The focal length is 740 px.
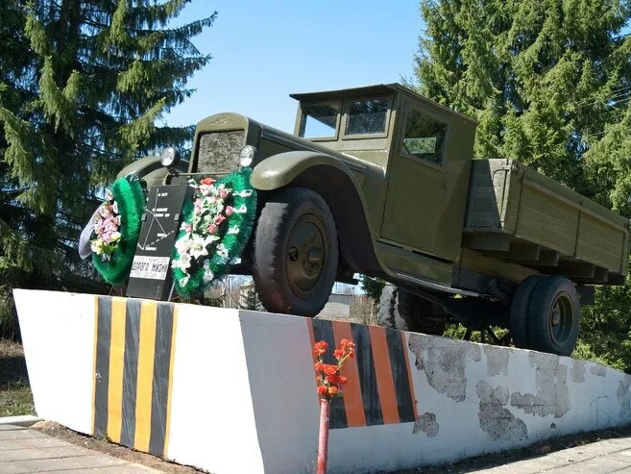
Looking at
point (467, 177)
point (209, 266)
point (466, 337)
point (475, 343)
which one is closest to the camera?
point (209, 266)

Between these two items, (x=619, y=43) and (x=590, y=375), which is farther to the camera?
(x=619, y=43)

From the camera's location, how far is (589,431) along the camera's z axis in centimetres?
726

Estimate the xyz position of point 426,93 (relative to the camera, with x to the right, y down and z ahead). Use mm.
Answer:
(2338, -3003, 15583)

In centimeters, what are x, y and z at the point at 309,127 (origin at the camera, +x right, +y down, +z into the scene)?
(-5, -98, 667)

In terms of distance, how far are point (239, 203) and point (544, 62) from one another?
12.1m

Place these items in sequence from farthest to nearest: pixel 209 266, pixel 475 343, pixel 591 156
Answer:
pixel 591 156, pixel 475 343, pixel 209 266

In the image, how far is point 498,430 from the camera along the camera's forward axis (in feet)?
19.6

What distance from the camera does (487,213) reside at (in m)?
6.66

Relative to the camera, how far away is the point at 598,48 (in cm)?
1478

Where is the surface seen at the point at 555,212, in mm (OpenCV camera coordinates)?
(2336, -243, 7227)

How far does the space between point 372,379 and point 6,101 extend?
722 cm

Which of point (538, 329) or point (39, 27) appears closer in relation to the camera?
point (538, 329)

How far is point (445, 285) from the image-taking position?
6.62 m

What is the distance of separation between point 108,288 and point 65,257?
0.76 m

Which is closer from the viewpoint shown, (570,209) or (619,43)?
(570,209)

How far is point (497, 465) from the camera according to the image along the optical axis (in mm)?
5452

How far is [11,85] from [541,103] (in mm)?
8620

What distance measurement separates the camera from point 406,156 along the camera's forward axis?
6212 mm

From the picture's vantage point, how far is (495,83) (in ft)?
49.6

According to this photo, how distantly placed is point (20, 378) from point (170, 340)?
16.6 ft

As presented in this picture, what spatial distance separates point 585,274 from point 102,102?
6.90 metres

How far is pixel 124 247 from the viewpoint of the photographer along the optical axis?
534 centimetres
